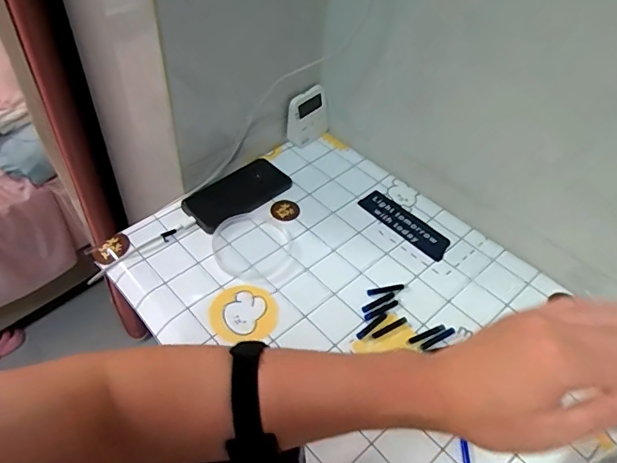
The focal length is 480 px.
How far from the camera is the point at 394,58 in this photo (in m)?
0.662

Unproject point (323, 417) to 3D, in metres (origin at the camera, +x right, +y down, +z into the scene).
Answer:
(0.010, 0.130, 0.338)

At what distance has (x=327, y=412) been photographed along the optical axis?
0.335 m

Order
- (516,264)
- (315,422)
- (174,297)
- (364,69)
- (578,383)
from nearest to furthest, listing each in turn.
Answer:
(578,383) < (315,422) < (174,297) < (516,264) < (364,69)

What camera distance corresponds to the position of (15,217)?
3.288ft

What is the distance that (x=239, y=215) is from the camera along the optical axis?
25.39 inches

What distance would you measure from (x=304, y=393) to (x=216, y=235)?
33.3 centimetres

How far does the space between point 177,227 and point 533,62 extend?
46.6 centimetres

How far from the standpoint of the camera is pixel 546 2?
0.515 m

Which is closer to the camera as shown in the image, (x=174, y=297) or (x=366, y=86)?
(x=174, y=297)

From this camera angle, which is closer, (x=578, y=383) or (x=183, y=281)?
(x=578, y=383)

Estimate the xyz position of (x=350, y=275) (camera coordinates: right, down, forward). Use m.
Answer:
(0.052, 0.055, 0.606)

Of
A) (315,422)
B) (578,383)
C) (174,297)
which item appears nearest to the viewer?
(578,383)

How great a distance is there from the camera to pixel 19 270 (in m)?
1.082

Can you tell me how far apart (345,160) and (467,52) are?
23.4 centimetres

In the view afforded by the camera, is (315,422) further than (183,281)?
No

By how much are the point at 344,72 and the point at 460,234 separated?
29.1 centimetres

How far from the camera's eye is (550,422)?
29.9 cm

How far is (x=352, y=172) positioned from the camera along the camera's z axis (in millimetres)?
745

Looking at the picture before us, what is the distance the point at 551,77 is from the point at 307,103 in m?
0.335

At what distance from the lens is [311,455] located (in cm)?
44.9

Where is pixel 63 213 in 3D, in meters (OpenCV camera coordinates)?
(-0.570, -0.042, 1.081)

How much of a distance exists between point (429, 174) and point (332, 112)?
7.37 inches
